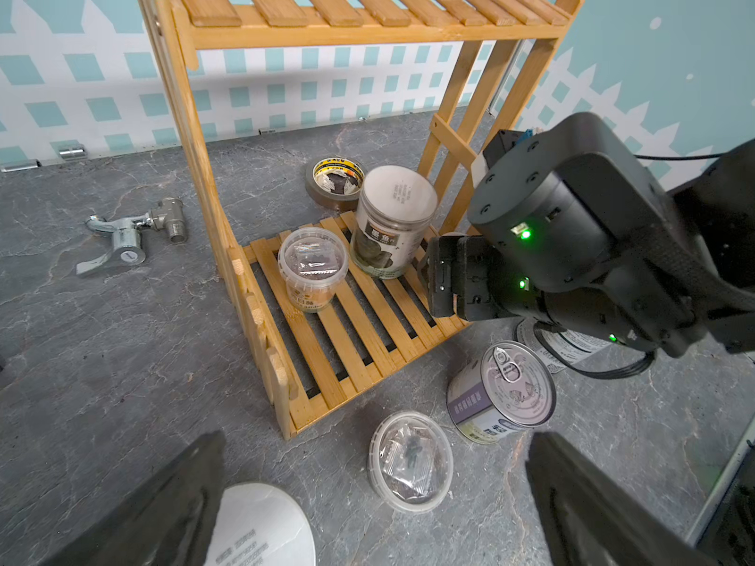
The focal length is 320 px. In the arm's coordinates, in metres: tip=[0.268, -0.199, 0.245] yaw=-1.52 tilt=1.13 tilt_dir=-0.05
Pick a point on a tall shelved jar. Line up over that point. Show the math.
Tall shelved jar: at (393, 220)
Where the gripper would land: (322, 503)
Offset right in the image ≈ 0.044 m
Offset up in the image ≈ 0.214 m
Image right, in the arm's axes = (cos(yaw), sin(yaw)) = (cos(-1.52), sin(-1.52)) = (0.051, -0.999)
Image up, in the arm's axes = (-sin(yaw), cos(yaw)) = (0.999, 0.051)
Move = offset right × image right + offset up × image up = 0.044 × (0.051, -0.999) + 0.214 × (0.999, 0.051) = (0.216, -0.033) m
Target = tip + move = (0.268, -0.199) + (0.216, -0.033) = (0.484, -0.232) m
Length of the move = √(0.216² + (-0.033)²) = 0.219 m
Lined up before the move (within 0.02 m)? 0.219 ≥ 0.02, so no
